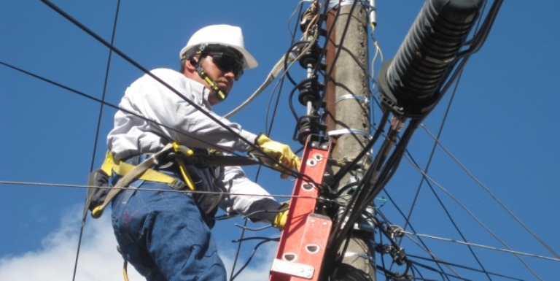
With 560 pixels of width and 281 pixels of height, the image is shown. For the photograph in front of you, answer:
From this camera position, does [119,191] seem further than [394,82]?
Yes

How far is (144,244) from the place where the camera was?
5.11m

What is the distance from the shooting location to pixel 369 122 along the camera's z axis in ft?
19.4

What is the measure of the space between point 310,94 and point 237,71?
0.62 m

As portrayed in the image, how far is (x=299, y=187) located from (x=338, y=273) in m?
0.52

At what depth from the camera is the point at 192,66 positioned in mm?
6223

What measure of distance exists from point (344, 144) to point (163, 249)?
1.38 m

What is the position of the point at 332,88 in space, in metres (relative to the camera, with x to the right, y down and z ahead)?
(0.33, -0.32, 6.07)

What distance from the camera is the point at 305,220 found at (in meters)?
5.08

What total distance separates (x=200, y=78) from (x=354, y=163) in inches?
50.6

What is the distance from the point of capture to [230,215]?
5.85 metres

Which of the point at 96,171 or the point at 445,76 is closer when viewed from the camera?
the point at 445,76

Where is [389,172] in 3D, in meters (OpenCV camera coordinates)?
(0.56, 0.16, 4.99)

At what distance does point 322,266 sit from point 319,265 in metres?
0.24

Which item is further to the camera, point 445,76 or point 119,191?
point 119,191

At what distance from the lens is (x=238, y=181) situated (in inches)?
240

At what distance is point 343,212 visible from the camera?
5176mm

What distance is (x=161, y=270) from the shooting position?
16.1 feet

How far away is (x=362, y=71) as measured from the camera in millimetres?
6152

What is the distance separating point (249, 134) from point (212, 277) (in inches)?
39.6

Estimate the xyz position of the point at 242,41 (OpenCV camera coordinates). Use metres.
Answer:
(-0.25, -0.65, 6.42)
